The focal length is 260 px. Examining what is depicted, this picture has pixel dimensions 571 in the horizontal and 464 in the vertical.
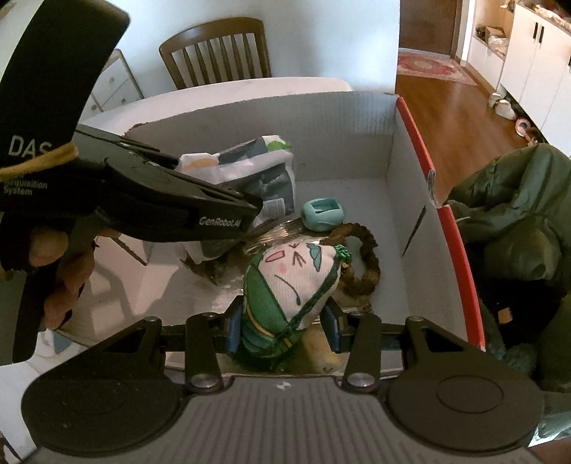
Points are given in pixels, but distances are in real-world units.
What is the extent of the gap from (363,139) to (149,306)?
10.50 inches

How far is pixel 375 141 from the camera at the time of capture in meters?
0.238

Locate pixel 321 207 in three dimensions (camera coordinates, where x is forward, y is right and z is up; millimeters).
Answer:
(231, 34, 29)

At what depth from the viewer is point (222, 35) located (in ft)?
2.513

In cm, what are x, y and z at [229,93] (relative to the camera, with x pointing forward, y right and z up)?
(41.9, -9.4, 26.0)

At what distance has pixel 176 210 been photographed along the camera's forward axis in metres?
0.101

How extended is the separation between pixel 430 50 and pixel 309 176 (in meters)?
2.652

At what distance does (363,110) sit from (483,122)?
182.7 cm

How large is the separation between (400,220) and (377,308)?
0.082 m

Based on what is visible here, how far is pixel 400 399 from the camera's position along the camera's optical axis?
0.047 m

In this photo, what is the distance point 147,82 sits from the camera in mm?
1026

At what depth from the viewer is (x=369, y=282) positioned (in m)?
0.204

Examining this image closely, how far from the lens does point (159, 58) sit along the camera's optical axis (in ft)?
2.991

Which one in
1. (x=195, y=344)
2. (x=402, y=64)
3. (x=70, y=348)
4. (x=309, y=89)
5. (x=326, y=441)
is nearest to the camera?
(x=326, y=441)

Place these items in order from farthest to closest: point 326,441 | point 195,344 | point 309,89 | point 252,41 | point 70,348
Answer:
point 252,41 > point 309,89 > point 70,348 > point 195,344 > point 326,441

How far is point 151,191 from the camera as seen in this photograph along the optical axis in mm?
89

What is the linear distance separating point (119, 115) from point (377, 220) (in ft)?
1.899

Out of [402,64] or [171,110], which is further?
[402,64]

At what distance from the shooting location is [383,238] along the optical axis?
241mm

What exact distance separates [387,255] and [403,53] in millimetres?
2547

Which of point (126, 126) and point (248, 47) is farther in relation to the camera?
point (248, 47)

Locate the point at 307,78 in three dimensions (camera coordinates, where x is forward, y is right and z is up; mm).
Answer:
(412, 43, 286)
